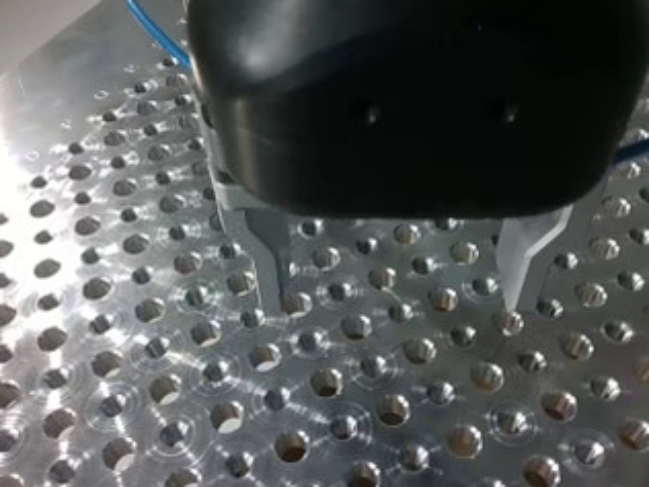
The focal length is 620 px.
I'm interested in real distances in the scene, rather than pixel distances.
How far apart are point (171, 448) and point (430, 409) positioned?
6.9cm

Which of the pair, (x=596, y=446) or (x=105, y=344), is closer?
(x=596, y=446)

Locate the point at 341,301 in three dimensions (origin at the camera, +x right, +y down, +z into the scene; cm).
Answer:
(0.5, 1.8, 19.2)

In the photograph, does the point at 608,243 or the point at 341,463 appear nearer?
the point at 341,463

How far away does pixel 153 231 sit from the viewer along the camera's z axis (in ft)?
0.706

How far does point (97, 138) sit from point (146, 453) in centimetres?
13.3

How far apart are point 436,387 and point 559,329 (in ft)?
0.137

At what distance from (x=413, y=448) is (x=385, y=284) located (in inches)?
2.12

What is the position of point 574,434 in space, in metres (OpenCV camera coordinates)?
(0.065, 0.050, 0.160)

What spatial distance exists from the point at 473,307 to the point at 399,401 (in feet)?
0.128

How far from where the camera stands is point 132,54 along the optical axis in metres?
0.284

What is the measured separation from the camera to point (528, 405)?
16.6 cm

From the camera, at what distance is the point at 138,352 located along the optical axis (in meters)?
0.185

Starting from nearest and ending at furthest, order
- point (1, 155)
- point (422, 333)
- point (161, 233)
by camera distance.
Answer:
point (422, 333) < point (161, 233) < point (1, 155)

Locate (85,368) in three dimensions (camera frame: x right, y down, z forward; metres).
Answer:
(-0.069, 0.036, 0.182)

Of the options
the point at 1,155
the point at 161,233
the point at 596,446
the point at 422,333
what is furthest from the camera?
the point at 1,155

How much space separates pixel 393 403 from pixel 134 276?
9.3 cm

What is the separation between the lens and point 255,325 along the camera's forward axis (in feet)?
0.618

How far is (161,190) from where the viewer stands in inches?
8.97

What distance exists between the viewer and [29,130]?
0.831 feet

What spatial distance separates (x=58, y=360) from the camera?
0.184 m

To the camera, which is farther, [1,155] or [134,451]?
[1,155]

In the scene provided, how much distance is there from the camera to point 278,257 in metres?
0.155
